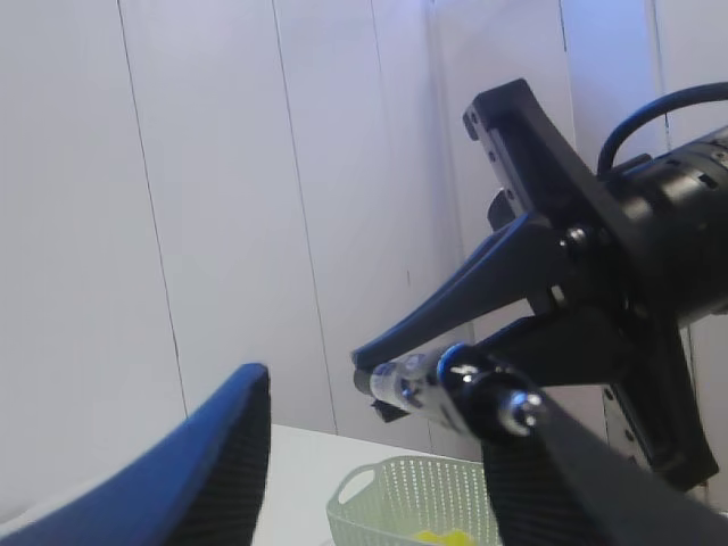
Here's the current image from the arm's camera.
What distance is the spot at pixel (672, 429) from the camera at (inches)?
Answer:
Around 7.7 inches.
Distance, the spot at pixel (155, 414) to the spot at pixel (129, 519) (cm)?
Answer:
Best guess: 110.8 centimetres.
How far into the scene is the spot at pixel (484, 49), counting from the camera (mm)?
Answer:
About 1824 millimetres.
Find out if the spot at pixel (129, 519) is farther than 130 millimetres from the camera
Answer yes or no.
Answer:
no
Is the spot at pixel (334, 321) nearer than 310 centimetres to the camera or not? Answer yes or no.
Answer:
yes
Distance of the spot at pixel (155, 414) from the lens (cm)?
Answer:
Close to 107.3 centimetres.
